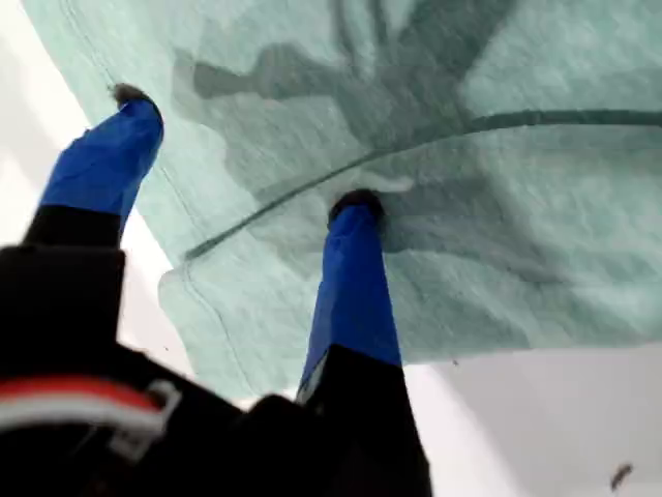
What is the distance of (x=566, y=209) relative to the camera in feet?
0.406

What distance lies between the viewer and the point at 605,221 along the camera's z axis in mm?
124
